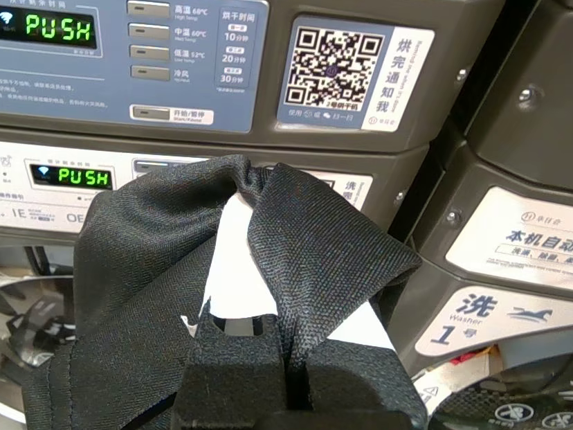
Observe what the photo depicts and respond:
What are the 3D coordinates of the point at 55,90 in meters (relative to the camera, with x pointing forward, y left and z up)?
(0.313, 0.169, 0.091)

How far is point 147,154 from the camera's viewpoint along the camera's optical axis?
1.199 ft

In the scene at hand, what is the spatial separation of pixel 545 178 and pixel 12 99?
16.87 inches

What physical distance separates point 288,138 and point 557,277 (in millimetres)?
315

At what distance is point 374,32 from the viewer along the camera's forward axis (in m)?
0.316

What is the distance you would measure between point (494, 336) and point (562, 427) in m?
0.339

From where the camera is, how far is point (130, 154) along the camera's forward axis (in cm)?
36.2

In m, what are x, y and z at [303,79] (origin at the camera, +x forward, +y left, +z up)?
(0.336, -0.012, 0.100)

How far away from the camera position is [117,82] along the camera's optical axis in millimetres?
314

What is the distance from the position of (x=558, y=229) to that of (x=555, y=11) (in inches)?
7.68

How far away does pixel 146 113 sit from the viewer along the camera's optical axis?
33.4 centimetres

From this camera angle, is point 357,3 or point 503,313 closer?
point 357,3

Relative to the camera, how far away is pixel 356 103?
35.6 centimetres

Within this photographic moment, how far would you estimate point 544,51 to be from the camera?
34.5 centimetres

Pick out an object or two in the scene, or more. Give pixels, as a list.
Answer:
- dark cloth [149,267]

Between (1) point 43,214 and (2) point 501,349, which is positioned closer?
(1) point 43,214

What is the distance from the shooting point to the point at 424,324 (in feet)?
1.841
